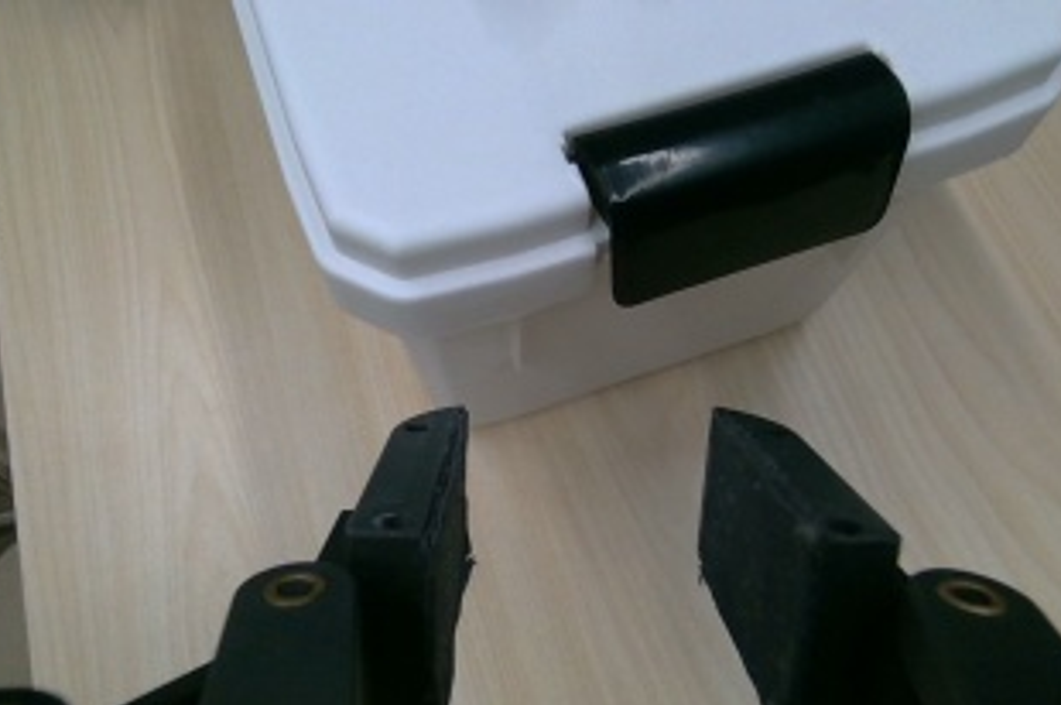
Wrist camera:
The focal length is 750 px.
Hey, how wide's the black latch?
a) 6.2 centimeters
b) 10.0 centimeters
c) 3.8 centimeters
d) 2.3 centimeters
c
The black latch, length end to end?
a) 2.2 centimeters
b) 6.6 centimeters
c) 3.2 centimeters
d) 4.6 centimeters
b
